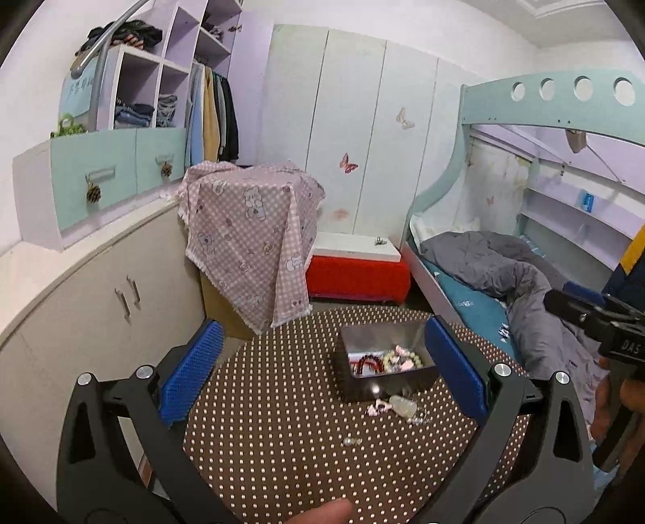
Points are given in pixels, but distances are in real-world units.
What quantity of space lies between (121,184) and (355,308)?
78.9cm

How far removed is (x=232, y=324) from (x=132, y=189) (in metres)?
0.802

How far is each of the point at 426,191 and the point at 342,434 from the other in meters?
1.686

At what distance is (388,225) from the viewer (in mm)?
1747

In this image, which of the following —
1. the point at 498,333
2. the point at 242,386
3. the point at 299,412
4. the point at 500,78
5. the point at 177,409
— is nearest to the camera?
the point at 177,409

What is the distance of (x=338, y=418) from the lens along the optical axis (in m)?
0.262

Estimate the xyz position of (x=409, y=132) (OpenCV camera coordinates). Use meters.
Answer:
(0.576, -0.787, 1.477)

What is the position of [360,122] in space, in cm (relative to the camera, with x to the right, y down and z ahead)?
(23.6, -82.3, 145.2)

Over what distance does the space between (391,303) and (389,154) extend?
1010 millimetres

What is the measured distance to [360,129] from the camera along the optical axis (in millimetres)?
1474

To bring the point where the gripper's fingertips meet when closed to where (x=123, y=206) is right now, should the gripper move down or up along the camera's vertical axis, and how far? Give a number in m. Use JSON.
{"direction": "up", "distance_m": 0.179}

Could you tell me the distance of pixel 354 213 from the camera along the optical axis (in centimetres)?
170.7

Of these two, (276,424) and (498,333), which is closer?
(276,424)

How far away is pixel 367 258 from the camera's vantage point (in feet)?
4.951

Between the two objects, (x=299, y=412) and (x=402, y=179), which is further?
(x=402, y=179)

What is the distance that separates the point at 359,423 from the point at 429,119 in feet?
5.766

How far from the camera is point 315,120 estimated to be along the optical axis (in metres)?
1.441

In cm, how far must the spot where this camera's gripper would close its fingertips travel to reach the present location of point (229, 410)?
23.4

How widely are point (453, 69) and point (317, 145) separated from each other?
1.185 metres

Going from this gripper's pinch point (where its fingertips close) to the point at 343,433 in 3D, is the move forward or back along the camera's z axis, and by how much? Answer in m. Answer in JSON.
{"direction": "forward", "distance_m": 0.111}

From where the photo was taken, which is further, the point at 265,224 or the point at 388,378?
the point at 265,224

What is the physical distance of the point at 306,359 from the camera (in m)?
0.351

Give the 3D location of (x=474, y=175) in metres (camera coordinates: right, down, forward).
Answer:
(1.142, -0.560, 1.584)

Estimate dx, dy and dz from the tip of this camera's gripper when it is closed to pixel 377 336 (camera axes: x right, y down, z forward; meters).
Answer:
(0.081, 0.096, 0.226)

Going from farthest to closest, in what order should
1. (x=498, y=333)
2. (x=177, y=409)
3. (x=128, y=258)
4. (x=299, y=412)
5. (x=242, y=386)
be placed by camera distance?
(x=498, y=333) > (x=128, y=258) > (x=242, y=386) > (x=299, y=412) > (x=177, y=409)

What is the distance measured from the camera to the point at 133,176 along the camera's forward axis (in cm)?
63.3

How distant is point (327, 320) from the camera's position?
1.438 feet
